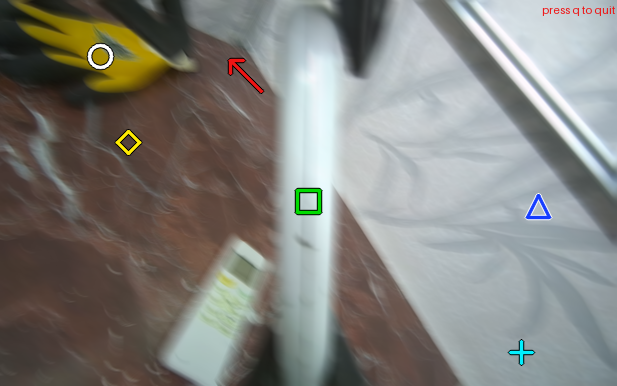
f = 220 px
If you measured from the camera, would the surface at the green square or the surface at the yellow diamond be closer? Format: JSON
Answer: {"answer": "surface at the green square"}
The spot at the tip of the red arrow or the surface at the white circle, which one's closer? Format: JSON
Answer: {"answer": "surface at the white circle"}
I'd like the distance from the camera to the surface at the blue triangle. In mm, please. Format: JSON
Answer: {"answer_mm": 404}
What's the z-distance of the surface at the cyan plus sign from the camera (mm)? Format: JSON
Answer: {"answer_mm": 452}
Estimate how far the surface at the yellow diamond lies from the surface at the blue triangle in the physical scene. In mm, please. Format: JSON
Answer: {"answer_mm": 668}
